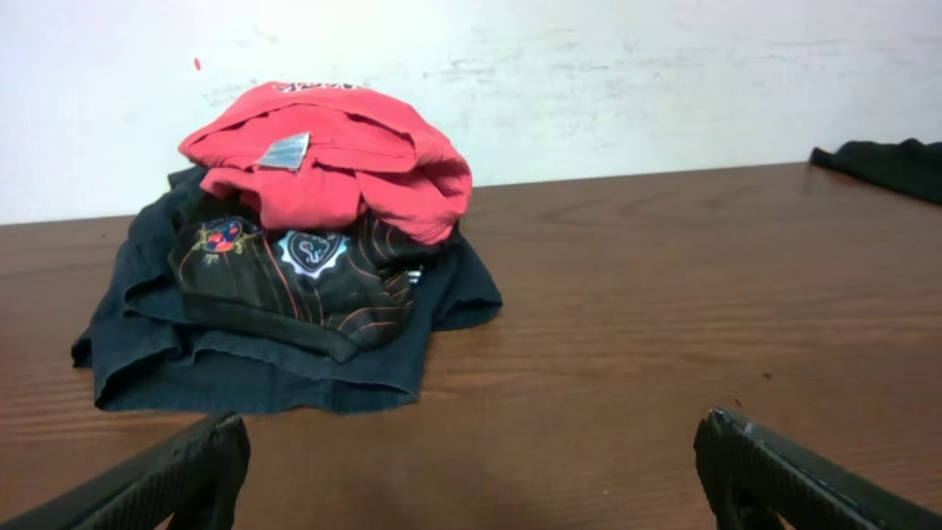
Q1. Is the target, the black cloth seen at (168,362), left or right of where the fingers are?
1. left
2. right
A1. 1. left

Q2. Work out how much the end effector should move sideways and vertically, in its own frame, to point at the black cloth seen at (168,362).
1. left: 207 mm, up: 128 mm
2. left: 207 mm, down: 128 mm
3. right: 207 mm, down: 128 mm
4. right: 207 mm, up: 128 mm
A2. 2. left: 207 mm, down: 128 mm

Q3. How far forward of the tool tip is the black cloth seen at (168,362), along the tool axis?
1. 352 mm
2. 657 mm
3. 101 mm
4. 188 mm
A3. 4. 188 mm

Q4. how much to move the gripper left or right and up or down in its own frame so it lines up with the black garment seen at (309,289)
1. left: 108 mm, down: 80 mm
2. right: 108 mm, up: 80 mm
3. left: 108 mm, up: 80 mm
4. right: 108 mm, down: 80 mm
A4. 1. left: 108 mm, down: 80 mm

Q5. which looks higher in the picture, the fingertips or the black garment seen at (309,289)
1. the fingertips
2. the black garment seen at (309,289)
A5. 2. the black garment seen at (309,289)

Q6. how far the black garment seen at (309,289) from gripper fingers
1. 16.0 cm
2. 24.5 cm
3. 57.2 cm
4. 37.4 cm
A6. 2. 24.5 cm

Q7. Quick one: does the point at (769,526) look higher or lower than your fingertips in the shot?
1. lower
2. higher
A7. 1. lower

